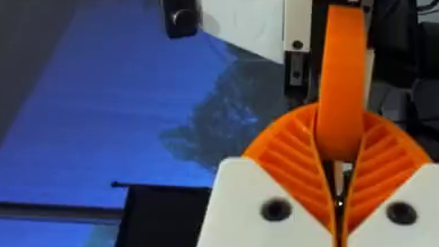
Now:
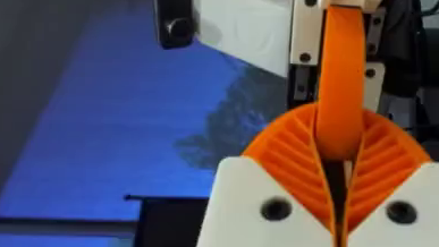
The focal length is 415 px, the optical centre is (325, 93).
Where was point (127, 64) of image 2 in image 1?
[116, 50]
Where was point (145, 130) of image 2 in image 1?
[133, 118]
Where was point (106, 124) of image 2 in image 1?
[93, 110]
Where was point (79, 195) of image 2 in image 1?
[64, 181]
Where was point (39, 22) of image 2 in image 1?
[26, 4]
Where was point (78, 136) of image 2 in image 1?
[64, 122]
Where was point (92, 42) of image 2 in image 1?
[81, 27]
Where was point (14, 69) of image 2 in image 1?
out of view
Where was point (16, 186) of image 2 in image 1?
out of view
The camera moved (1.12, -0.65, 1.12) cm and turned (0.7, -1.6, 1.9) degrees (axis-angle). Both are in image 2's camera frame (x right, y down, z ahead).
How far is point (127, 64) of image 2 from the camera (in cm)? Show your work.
In image 1: (116, 50)
Lens distortion: small
Without the rotation = (116, 50) rotated by (-0.7, 1.6, -1.9) degrees = (129, 62)
Shift in x = 129 - 127 = 2 px, too small to triangulate
Estimated depth ≈ 259.9 cm
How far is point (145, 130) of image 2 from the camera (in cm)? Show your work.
In image 1: (133, 118)
Lens distortion: small
Without the rotation = (133, 118) rotated by (-0.7, 1.6, -1.9) degrees = (148, 129)
Shift in x = 148 - 145 = 3 px, too small to triangulate
Estimated depth ≈ 248.5 cm
